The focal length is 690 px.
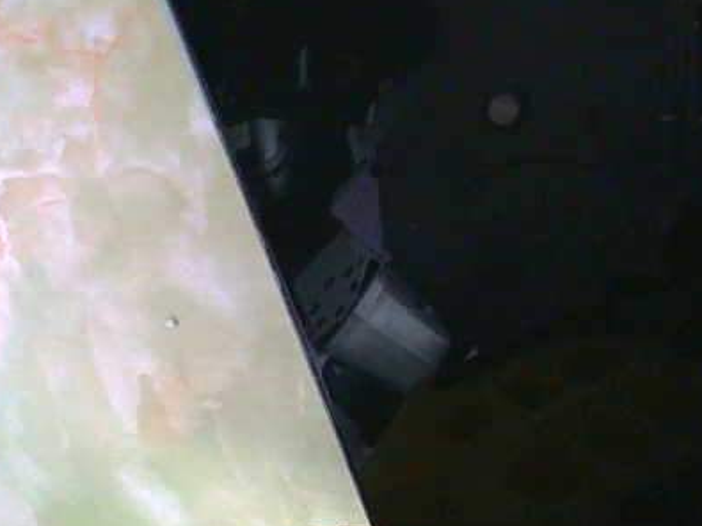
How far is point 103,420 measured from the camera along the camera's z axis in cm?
13.2

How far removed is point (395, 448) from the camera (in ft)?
0.30

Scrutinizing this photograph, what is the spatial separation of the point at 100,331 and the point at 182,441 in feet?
0.08

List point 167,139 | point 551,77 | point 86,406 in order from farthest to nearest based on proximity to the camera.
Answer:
point 86,406 → point 167,139 → point 551,77

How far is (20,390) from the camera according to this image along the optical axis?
0.14 meters

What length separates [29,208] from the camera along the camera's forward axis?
127 millimetres

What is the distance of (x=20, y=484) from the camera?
15.2 cm

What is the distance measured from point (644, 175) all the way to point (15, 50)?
10.3 centimetres

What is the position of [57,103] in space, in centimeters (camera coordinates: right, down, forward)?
(-5.0, -2.7, 11.6)

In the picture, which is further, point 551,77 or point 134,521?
point 134,521

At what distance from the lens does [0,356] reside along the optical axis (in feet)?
0.47

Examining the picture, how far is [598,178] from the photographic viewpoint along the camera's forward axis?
0.07 metres

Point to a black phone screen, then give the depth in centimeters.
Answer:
(553, 221), 7.8 centimeters

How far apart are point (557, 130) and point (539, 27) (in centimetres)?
1.1

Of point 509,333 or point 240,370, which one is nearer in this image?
point 509,333

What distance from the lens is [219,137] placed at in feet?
0.34

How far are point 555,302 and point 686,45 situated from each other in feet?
0.10

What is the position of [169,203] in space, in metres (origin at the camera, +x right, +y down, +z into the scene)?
(-0.029, -0.009, 0.110)
